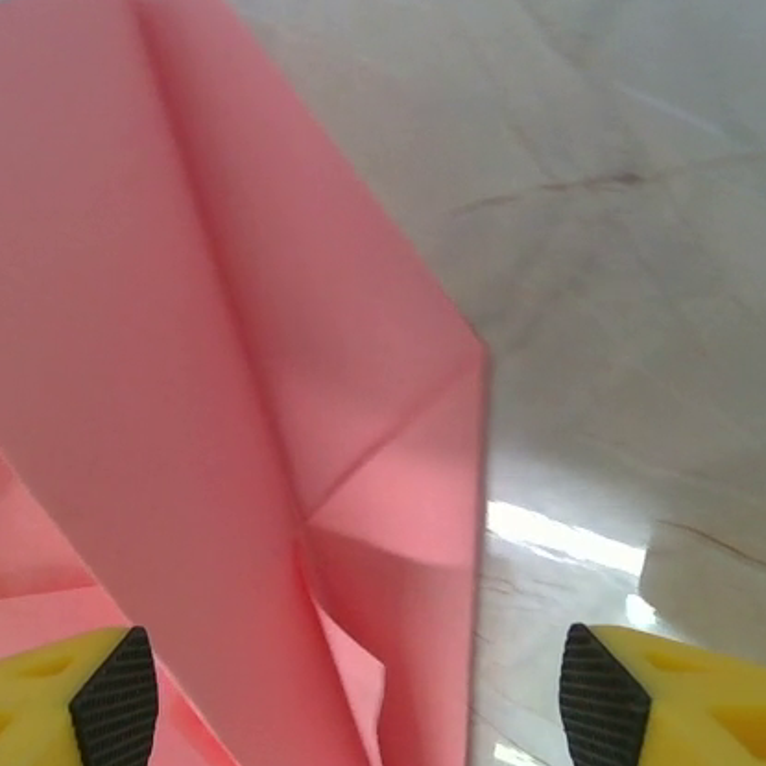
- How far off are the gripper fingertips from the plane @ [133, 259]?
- approximately 7.4 centimetres
